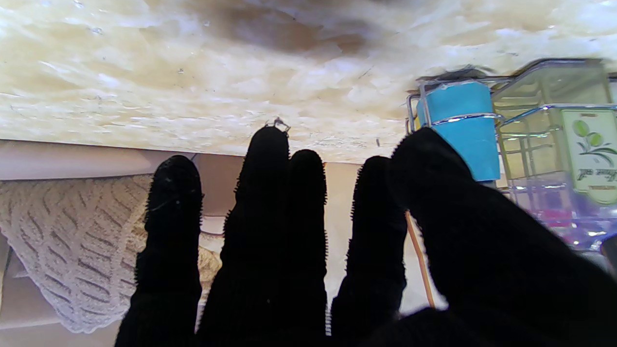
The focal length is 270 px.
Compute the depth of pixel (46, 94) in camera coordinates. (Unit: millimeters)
Estimated at 189 mm.
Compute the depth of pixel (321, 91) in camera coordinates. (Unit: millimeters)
Estimated at 200 mm.
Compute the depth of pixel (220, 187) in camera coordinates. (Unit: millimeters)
Estimated at 367 mm.
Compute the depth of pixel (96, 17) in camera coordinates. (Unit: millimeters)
Estimated at 119 mm.
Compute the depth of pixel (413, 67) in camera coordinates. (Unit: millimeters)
Estimated at 172 mm.
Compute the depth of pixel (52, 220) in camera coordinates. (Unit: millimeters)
Estimated at 279 mm.
